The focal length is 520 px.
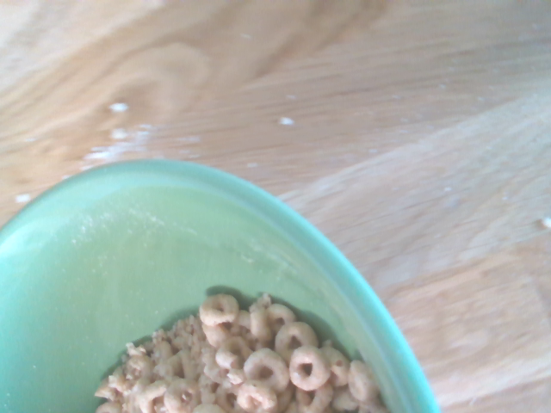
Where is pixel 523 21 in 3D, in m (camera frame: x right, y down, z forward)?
(0.091, -0.067, 0.195)

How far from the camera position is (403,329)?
202 mm

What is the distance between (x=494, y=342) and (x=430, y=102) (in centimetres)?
9.3

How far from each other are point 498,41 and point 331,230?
0.10 m

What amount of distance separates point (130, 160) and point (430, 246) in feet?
0.44

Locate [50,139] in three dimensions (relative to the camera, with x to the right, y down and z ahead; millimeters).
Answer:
(-105, -29, 244)

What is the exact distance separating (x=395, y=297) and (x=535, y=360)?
5.3 centimetres

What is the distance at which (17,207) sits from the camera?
24.6 centimetres

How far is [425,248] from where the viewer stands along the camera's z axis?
7.92 inches

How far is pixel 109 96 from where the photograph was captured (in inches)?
9.36

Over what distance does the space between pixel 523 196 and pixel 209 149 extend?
0.12 meters

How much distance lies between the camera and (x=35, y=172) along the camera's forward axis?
24.5 cm

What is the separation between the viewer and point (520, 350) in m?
0.19

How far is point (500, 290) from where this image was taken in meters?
0.19

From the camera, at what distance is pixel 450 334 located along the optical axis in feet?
0.65

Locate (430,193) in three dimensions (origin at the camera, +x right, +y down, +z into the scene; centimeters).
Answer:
(5.9, -0.3, 20.1)

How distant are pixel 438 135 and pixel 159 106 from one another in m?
0.12

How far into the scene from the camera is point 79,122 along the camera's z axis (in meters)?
0.24
